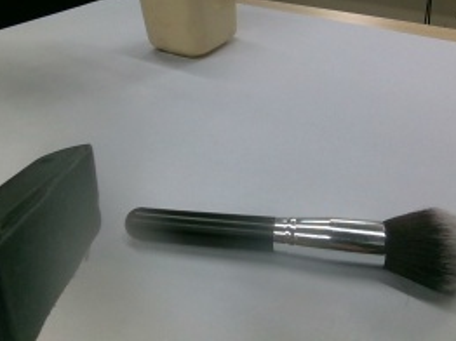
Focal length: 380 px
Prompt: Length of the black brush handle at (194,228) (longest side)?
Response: 8 centimetres

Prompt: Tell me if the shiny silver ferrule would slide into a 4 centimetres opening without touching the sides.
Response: yes

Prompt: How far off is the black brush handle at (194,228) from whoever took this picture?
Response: 19 centimetres

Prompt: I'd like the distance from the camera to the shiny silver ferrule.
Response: 17 centimetres

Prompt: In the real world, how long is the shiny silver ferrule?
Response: 5 centimetres

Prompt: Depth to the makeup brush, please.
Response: 16 centimetres

